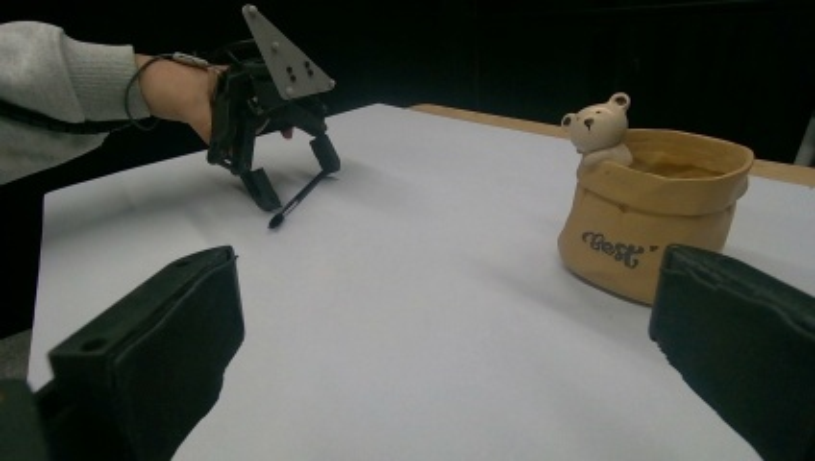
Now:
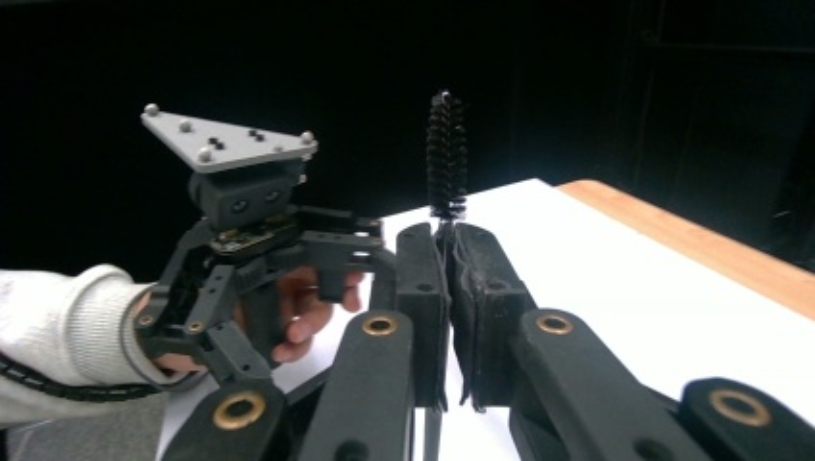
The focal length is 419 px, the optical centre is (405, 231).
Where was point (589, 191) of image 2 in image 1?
[425, 108]
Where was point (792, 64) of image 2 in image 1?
[566, 22]
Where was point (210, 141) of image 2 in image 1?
moved
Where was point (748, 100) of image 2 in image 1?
[549, 59]
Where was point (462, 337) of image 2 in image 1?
on the gripper
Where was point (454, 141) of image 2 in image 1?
moved
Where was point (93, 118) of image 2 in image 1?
out of view
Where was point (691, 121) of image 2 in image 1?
[512, 80]
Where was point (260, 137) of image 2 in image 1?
moved
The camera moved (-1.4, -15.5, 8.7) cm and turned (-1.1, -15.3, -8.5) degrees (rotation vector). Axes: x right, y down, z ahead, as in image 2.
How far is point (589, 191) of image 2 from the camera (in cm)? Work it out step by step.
Match in image 1: (425, 108)
Lens distortion: small
With the camera's turn undone = (425, 108) rotated by (1.1, 15.3, 8.5) degrees = (562, 105)
Parallax in y = 105 − 191 = -86 px
Pixels from centre = 105 − 231 = -126 px
Depth = (focal length × move down − pixels from centre × move ahead) ÷ parallax = (419 × (-15.5) − (-126) × 8.7) ÷ (-86) = (-6494.5 − (-1096.2)) ÷ (-86) = -5398.3 ÷ (-86) = 62.8 cm
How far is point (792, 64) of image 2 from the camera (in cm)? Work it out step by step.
Match in image 1: (566, 22)
Lens distortion: small
With the camera's turn undone = (566, 22) rotated by (1.1, 15.3, 8.5) degrees = (753, 15)
Parallax in y = 15 − 64 = -49 px
Pixels from centre = 15 − 231 = -216 px
Depth = (focal length × move down − pixels from centre × move ahead) ÷ parallax = (419 × (-15.5) − (-216) × 8.7) ÷ (-49) = (-6494.5 − (-1879.2)) ÷ (-49) = -4615.3 ÷ (-49) = 94.2 cm
